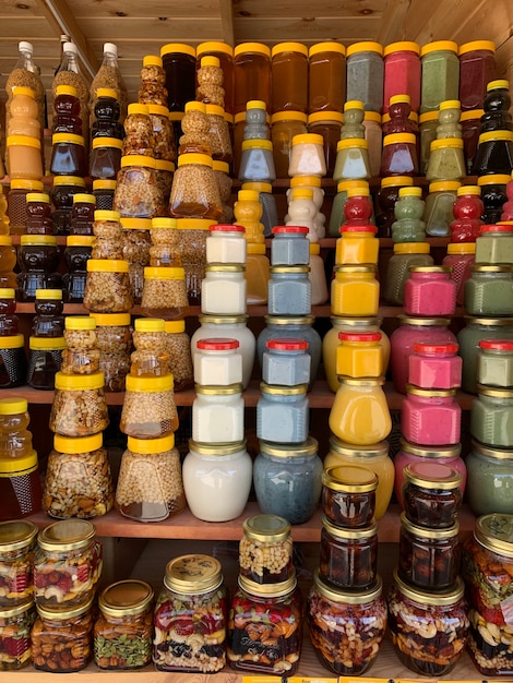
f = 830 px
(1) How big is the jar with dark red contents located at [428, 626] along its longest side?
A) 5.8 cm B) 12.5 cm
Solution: B
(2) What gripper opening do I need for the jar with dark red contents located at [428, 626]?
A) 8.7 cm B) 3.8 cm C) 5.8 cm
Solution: A
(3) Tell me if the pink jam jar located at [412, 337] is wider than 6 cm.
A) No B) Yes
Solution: B
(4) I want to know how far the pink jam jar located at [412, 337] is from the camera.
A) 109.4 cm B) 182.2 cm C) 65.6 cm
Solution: A
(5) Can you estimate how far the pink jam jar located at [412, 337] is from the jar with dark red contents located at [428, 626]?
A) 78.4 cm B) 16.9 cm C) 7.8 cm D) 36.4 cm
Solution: D
